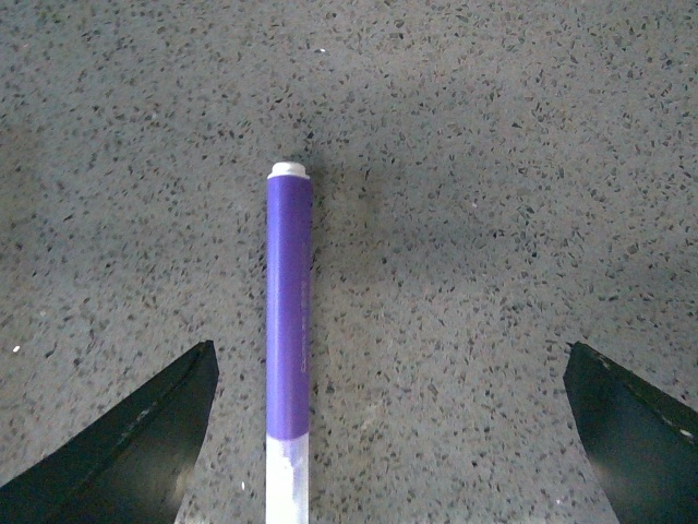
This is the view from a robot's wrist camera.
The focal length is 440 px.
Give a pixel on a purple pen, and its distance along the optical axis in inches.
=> (289,307), 6 inches
